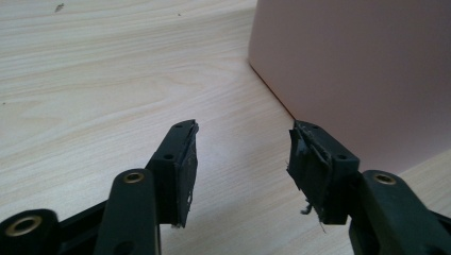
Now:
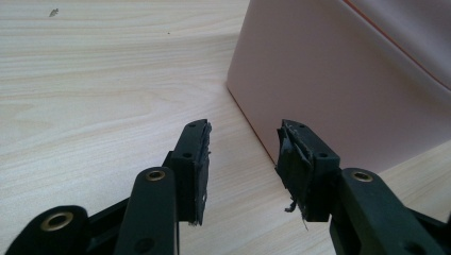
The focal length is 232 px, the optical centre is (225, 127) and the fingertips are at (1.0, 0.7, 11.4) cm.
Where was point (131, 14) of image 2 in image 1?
[138, 0]
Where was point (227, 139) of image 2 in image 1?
[255, 120]
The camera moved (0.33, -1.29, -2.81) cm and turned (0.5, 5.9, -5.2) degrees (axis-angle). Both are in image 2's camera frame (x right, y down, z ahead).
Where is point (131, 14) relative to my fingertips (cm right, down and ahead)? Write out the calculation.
Same point in image 1: (138, 0)
Lens distortion: small
With the camera's turn undone = (138, 0) rotated by (-0.5, -5.9, 5.2) degrees = (123, -11)
Parallax in y = -11 − 14 = -25 px
Pixels from centre = -11 − 127 = -138 px
Depth = (focal length × move down − pixels from centre × move ahead) ÷ parallax = (232 × (-1.29) − (-138) × (-2.81)) ÷ (-25) = (-299.28 − 387.78) ÷ (-25) = -687.06 ÷ (-25) = 27.5 cm
Right of the camera ≈ -11.3 cm
Down from the camera ≈ -13.6 cm
From the fingertips = (right, down, depth) − fingertips = (-11.3, -13.6, 27.5) − (1.0, 0.7, 11.4) = (-12.3, -14.3, 16.1) cm
Between the fingers? no
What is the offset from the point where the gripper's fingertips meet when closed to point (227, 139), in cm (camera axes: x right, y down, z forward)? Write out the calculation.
Same point in image 1: (255, 120)
Lens distortion: small
With the camera's turn undone = (255, 120) rotated by (-0.5, -5.9, 5.2) degrees = (231, 124)
Parallax in y = 124 − 139 = -15 px
Pixels from centre = 124 − 127 = -3 px
Depth = (focal length × move down − pixels from centre × move ahead) ÷ parallax = (232 × (-1.29) − (-3) × (-2.81)) ÷ (-15) = (-299.28 − 8.43) ÷ (-15) = -307.71 ÷ (-15) = 20.5 cm
Right of the camera = (x − centre x) × depth ÷ focal length = (227 − 225) × 20.5 ÷ 232 = 0.2 cm
Down from the camera = (y − centre y) × depth ÷ focal length = (139 − 127) × 20.5 ÷ 232 = 1.1 cm
From the fingertips = (right, down, depth) − fingertips = (0.2, 1.1, 20.5) − (1.0, 0.7, 11.4) = (-0.8, 0.4, 9.1) cm
Between the fingers? no
